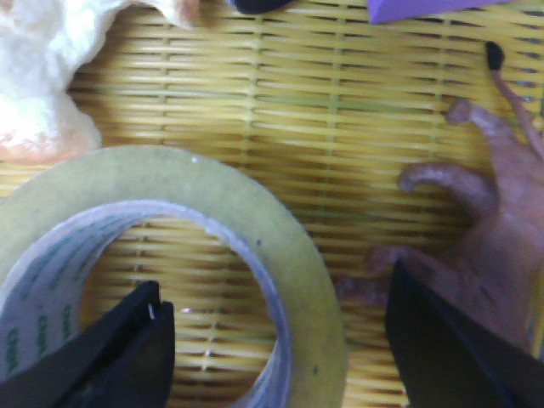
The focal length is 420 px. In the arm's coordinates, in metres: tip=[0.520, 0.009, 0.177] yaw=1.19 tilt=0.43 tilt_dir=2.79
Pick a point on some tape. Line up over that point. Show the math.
Tape: pixel (59, 221)
Going straight down, the gripper lands at: (280, 309)
Error right in the picture ~ -0.059 m
Error up in the picture ~ 0.026 m
Picture right, in the arm's axes = (cos(yaw), sin(yaw)) = (cos(1.19), sin(1.19)) = (0.372, 0.928)
Picture up, in the arm's axes = (-sin(yaw), cos(yaw)) = (-0.928, 0.372)
Move = error right * picture right + error up * picture up = -0.059 * (0.372, 0.928) + 0.026 * (-0.928, 0.372) = (-0.046, -0.045) m
Target = tip + move = (0.520, 0.009) + (-0.046, -0.045) = (0.474, -0.036) m
Distance to move = sqrt((-0.046)**2 + (-0.045)**2) = 0.064 m
Lined up already (within 0.02 m)? 0.064 >= 0.02, so no
